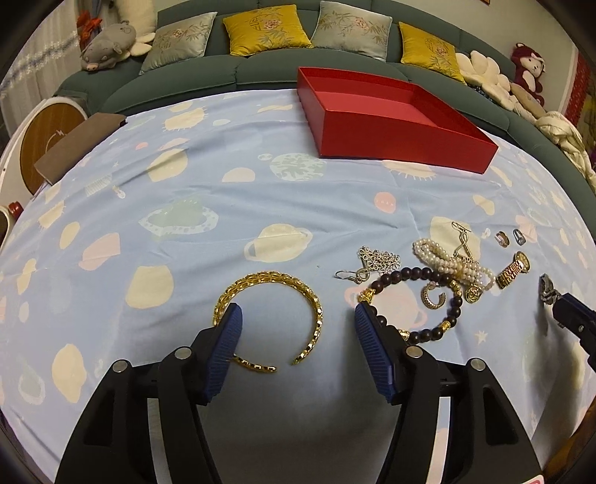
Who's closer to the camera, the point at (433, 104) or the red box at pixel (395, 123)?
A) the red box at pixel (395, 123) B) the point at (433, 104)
A) the red box at pixel (395, 123)
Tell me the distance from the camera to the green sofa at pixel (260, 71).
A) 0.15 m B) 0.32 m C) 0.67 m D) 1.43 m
C) 0.67 m
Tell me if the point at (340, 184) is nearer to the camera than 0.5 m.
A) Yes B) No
A) Yes
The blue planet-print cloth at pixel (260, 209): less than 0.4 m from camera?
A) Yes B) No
A) Yes
